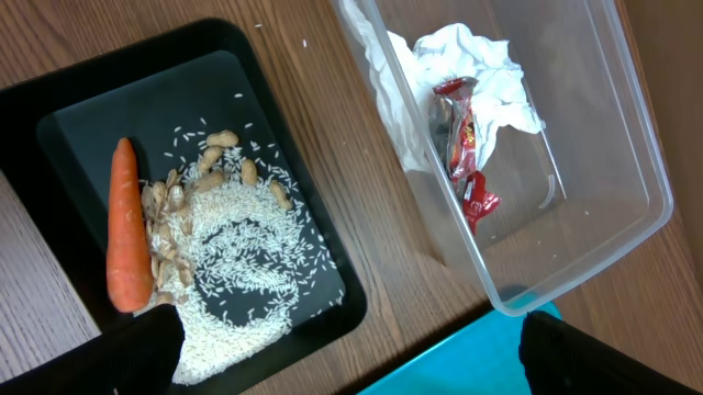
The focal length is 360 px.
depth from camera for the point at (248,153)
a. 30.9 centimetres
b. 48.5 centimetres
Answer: a
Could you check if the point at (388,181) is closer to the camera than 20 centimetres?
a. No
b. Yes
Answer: a
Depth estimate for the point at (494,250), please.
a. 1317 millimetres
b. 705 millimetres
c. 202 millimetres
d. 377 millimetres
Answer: d
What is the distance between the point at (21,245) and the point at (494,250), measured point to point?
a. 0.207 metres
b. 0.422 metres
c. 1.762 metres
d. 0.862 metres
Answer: b
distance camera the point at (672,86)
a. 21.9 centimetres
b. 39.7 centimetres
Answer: b
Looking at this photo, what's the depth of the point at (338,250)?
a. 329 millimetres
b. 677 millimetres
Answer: a
